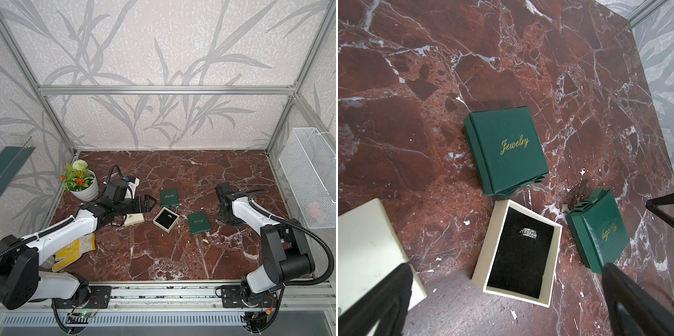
Estimate the straight-line distance from the gripper tips to the closed green Jewelry box located at x=506, y=148.
Approximately 138 millimetres.
